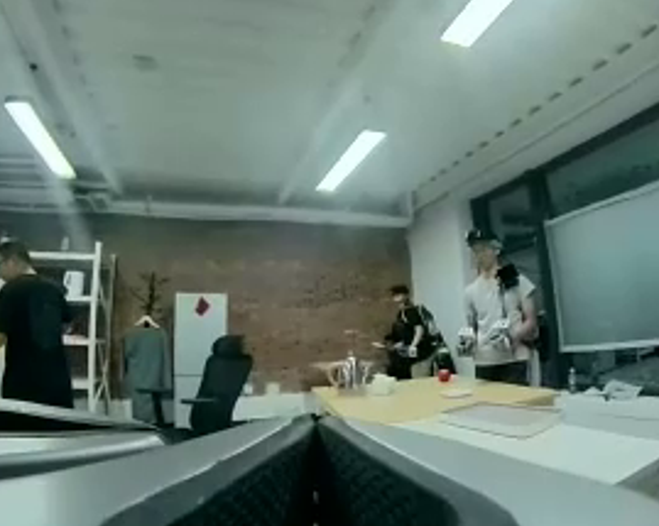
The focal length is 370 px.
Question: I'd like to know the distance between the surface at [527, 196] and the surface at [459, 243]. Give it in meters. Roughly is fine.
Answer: 1.0

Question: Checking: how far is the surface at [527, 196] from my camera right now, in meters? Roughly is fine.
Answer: 3.6

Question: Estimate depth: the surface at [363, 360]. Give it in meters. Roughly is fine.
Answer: 4.7

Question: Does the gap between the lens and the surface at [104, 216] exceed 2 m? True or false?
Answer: true

